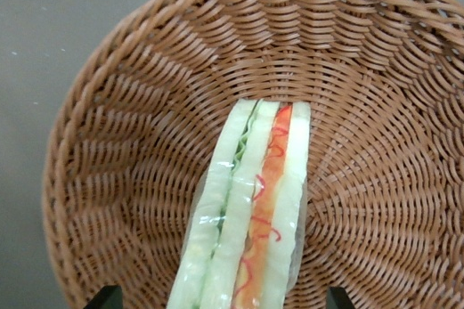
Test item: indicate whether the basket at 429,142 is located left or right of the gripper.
right
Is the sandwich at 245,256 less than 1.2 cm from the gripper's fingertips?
No
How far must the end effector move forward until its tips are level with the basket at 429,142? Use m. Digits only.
0.074
